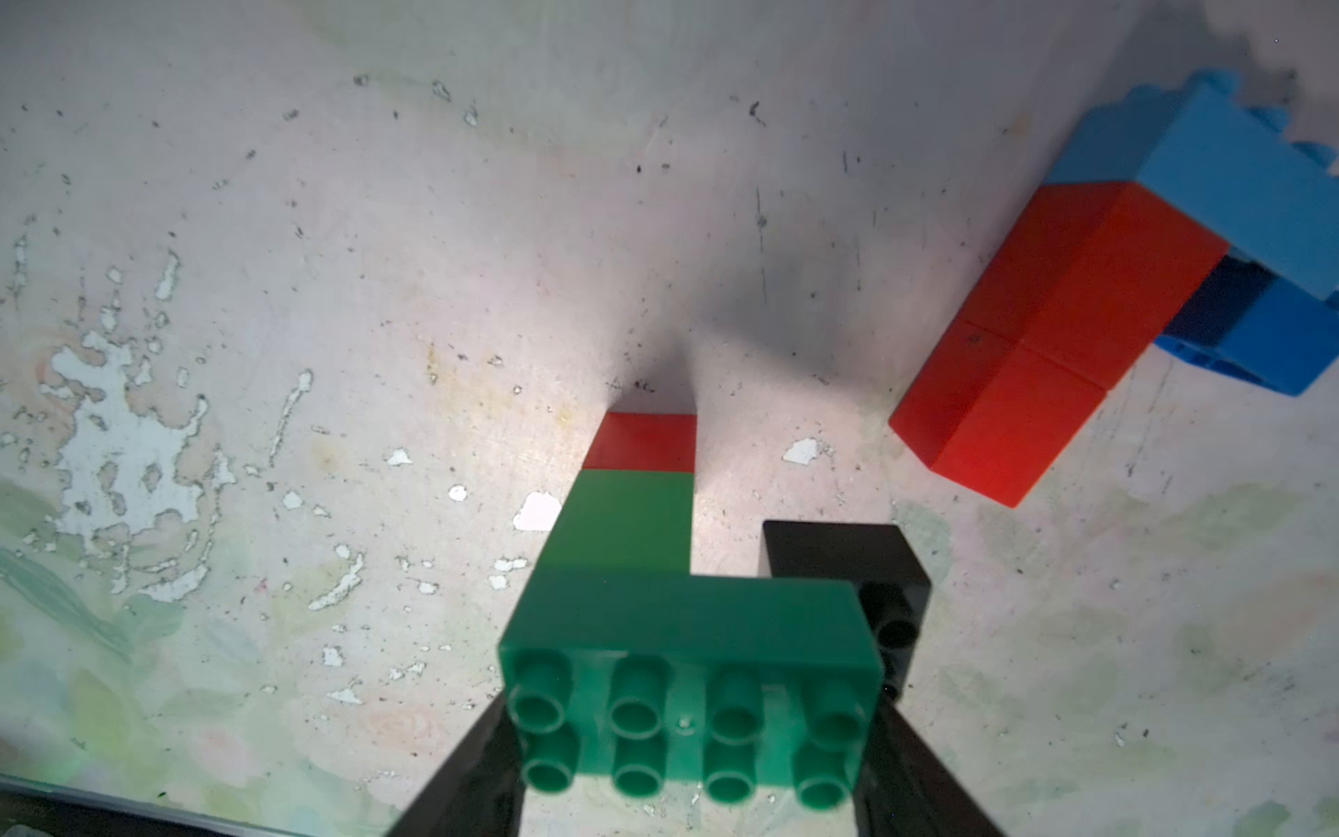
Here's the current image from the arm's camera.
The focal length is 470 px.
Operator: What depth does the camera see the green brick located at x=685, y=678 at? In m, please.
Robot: ~0.071 m
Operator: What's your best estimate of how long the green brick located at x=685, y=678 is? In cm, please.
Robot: ~5.7 cm
